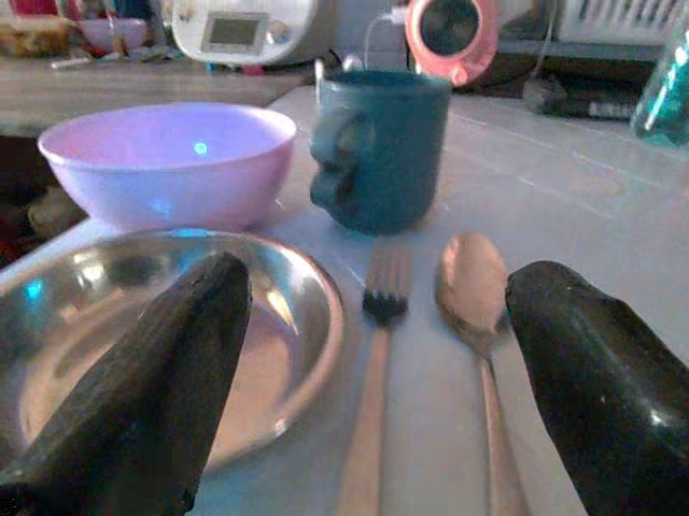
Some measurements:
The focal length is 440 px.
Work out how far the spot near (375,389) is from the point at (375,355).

1.9 centimetres.

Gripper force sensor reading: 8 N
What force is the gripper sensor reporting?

8 N

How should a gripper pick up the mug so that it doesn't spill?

Grip it firmly and keep it upright.

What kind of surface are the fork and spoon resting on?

A pale tabletop

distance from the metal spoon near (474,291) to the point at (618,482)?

14.1 centimetres.

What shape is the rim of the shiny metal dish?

The rim of the shiny metal dish is round.

